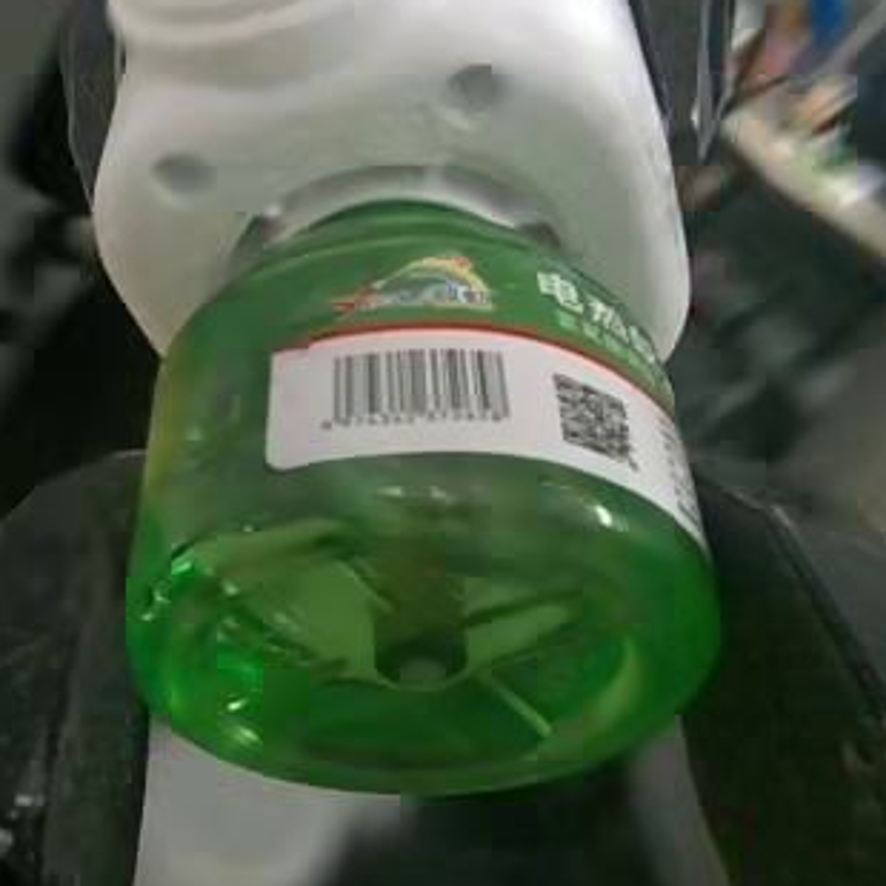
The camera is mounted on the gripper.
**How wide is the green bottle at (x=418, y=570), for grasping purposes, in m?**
0.036 metres

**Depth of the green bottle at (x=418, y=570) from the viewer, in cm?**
6.9 centimetres

